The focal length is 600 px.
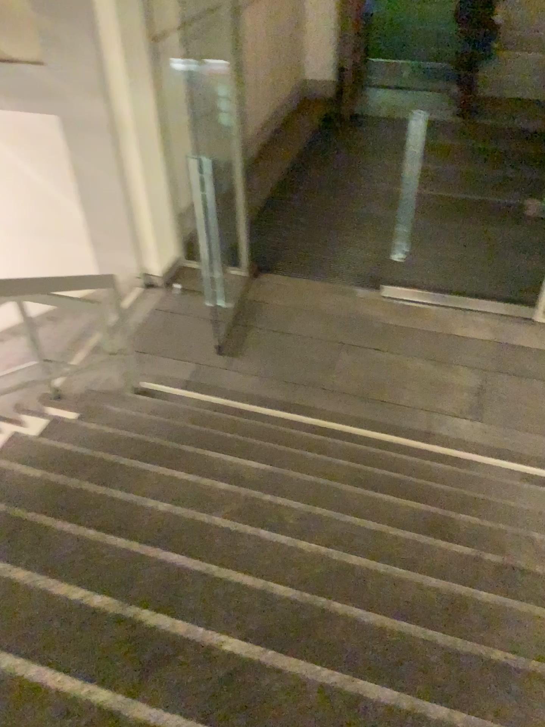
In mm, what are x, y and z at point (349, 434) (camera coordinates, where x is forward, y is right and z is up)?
(3781, 489, -494)

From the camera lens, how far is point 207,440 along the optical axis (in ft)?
11.1

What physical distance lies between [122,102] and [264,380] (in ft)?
7.63

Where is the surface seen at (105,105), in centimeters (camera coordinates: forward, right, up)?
(451, -124, 188)

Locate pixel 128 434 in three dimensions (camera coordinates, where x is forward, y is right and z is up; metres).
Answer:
(3.29, -0.78, -0.43)

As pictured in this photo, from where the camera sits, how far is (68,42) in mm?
4309

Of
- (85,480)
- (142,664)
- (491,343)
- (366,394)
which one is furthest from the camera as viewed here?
(491,343)

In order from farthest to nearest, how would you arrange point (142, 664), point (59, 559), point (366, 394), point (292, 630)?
point (366, 394)
point (59, 559)
point (292, 630)
point (142, 664)

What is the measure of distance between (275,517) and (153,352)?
2.45 metres

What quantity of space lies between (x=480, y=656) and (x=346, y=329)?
328 centimetres

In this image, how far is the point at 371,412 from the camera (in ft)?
13.6

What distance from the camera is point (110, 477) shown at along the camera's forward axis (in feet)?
9.09

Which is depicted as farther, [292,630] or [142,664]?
[292,630]

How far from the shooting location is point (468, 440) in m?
3.86

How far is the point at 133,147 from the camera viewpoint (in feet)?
15.5

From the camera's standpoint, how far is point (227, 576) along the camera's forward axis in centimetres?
209

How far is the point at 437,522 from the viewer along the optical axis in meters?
2.72

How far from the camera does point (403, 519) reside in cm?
272

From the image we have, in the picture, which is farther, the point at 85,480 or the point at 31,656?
the point at 85,480

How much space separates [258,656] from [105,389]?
2.62m

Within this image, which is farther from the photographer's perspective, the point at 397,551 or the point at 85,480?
the point at 85,480

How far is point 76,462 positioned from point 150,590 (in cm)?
105

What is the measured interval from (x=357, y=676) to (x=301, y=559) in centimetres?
60
